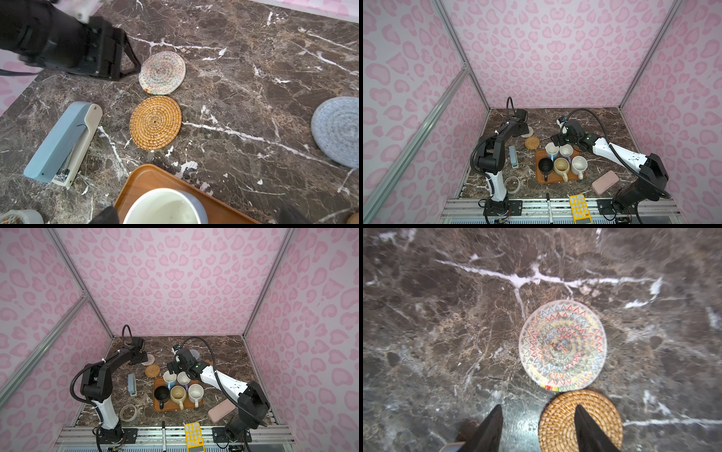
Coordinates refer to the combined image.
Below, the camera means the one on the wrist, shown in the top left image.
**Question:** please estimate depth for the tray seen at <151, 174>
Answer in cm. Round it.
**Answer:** 29 centimeters

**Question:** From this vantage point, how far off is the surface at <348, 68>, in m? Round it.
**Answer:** 0.27 meters

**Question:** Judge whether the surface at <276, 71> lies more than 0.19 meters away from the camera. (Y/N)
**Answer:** Y

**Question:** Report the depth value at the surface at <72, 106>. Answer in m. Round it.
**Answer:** 0.34 meters

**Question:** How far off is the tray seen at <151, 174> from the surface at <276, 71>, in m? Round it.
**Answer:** 0.29 meters

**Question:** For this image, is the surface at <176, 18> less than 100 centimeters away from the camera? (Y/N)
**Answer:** Y

